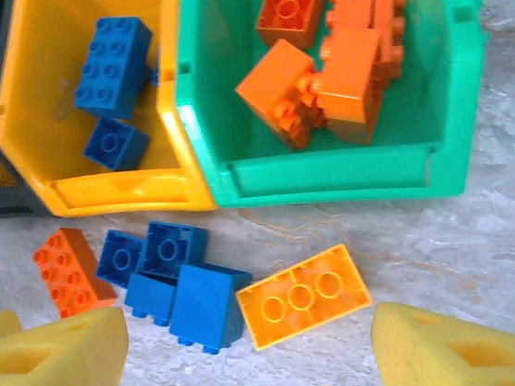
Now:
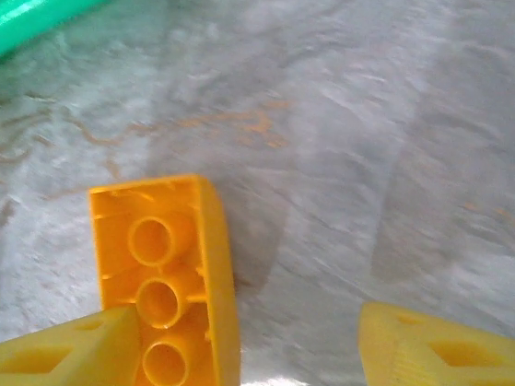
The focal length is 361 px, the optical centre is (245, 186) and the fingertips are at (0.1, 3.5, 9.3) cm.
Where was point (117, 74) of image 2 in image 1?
[381, 218]
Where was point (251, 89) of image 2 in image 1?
[469, 263]
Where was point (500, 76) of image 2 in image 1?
out of view
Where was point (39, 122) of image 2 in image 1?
[318, 226]
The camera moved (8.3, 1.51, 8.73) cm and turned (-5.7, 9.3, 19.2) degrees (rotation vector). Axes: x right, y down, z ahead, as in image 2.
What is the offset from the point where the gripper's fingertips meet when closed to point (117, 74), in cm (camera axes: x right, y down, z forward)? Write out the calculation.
Match in image 1: (381, 218)
Lens distortion: small
Without the rotation = (381, 218) rotated by (5.7, -9.3, -19.2) degrees = (316, 147)
Shift in x = 316 - 117 = 199 px
Pixels from centre = 316 - 245 = 71 px
Depth = (focal length * move right - pixels from centre * move ahead) / shift = (361 * 8.3 - 71 * 8.73) / 199 = (2996.3 - 619.83) / 199 = 2376.47 / 199 = 11.9 cm
Right of the camera = (x - centre x) * depth / focal length = (117 - 245) * 11.9 / 361 = -4.2 cm
Down from the camera = (y - centre y) * depth / focal length = (74 - 186) * 11.9 / 361 = -3.7 cm
From the fingertips = (right, down, depth) - fingertips = (-4.2, -3.7, 11.9) - (0.1, 3.5, 9.3) = (-4.3, -7.2, 2.6) cm
Would the fingertips close on that exact spot? no
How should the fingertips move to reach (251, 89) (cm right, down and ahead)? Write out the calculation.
Match in image 1: (469, 263)
Lens distortion: small
Without the rotation = (469, 263) rotated by (5.7, -9.3, -19.2) degrees = (400, 160)
Shift in x = 400 - 251 = 149 px
Pixels from centre = 400 - 245 = 155 px
Depth = (focal length * move right - pixels from centre * move ahead) / shift = (361 * 8.3 - 155 * 8.73) / 149 = (2996.3 - 1353.15) / 149 = 1643.15 / 149 = 11.0 cm
Right of the camera = (x - centre x) * depth / focal length = (251 - 245) * 11.0 / 361 = 0.2 cm
Down from the camera = (y - centre y) * depth / focal length = (89 - 186) * 11.0 / 361 = -3.0 cm
From the fingertips = (right, down, depth) - fingertips = (0.2, -3.0, 11.0) - (0.1, 3.5, 9.3) = (0.1, -6.5, 1.7) cm
Would the fingertips close on that exact spot? no
